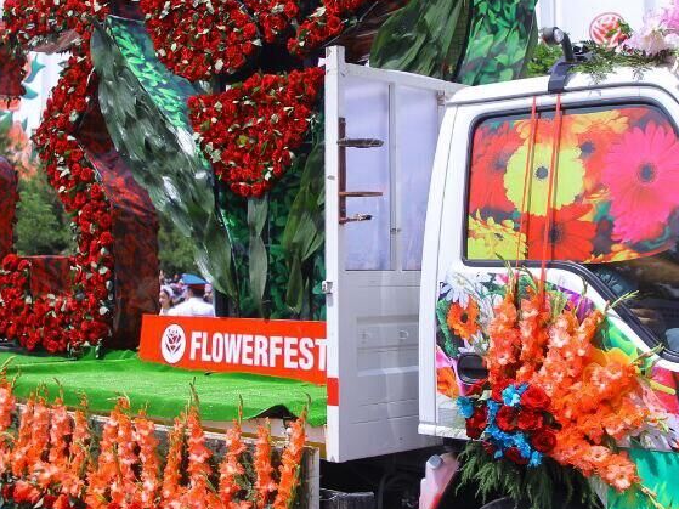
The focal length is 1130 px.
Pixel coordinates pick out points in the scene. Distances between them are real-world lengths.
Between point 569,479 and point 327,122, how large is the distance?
5.39 ft

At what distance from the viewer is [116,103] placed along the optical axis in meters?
7.61

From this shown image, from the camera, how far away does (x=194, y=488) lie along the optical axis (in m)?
4.88

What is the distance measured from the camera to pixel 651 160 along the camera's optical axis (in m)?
4.09

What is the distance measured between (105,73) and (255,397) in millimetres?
3255

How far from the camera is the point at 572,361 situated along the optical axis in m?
4.06

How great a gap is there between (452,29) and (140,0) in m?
2.43

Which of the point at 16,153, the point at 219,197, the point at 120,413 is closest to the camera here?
the point at 120,413

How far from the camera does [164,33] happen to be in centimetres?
732

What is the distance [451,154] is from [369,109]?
17.9 inches

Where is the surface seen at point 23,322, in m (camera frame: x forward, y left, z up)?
(8.14, 2.29, -0.49)

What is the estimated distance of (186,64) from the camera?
23.6 feet

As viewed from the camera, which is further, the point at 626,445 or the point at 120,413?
the point at 120,413

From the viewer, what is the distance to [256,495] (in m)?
4.65

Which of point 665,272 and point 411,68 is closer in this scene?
point 665,272

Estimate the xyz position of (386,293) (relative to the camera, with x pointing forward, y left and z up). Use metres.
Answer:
(4.80, -0.20, -0.16)

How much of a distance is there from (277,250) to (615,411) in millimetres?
3305

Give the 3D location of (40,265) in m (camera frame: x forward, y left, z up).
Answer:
(8.23, 2.20, -0.08)

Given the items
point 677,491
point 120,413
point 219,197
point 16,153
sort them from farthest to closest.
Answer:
point 16,153 → point 219,197 → point 120,413 → point 677,491

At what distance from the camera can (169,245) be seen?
28036 millimetres

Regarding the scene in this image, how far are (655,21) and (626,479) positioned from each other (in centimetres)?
166

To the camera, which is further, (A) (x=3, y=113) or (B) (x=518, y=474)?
(A) (x=3, y=113)

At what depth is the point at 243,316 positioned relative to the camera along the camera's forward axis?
730 cm
